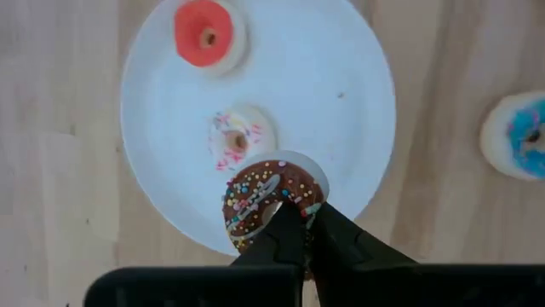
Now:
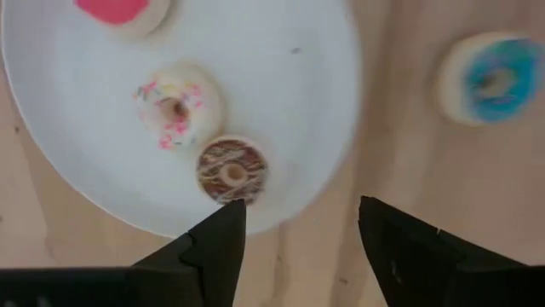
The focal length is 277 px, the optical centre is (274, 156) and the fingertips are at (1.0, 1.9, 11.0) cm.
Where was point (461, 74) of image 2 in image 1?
[504, 127]
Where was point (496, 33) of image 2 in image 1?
[539, 92]
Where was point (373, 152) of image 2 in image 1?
[417, 195]
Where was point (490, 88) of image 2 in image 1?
[535, 143]
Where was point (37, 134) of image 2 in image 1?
[131, 152]
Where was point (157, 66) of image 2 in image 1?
[230, 104]
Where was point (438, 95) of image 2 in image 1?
[482, 146]
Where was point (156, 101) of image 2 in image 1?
[224, 131]
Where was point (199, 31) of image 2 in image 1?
[265, 77]
